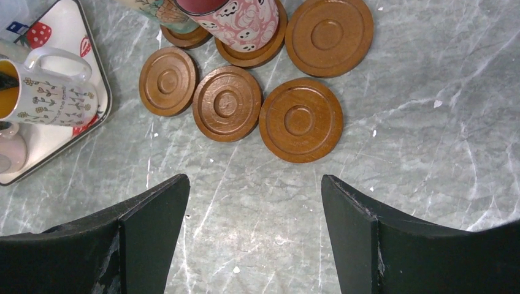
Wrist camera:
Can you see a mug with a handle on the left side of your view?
Yes, there is a white mug with a handle on the left.
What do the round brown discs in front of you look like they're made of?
They look like they're made of wood.
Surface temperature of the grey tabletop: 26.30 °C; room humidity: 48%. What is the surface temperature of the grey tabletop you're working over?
26.30 °C
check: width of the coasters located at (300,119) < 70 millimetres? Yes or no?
No.
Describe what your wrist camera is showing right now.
I'm looking down at a grey, mottled surface with several round brown discs near the top, some with patterned cups or similar items on or beside them. On the left is a light tray with a dark rim holding a white mug and other items. The two dark fingers of my gripper reach in from the bottom corners.
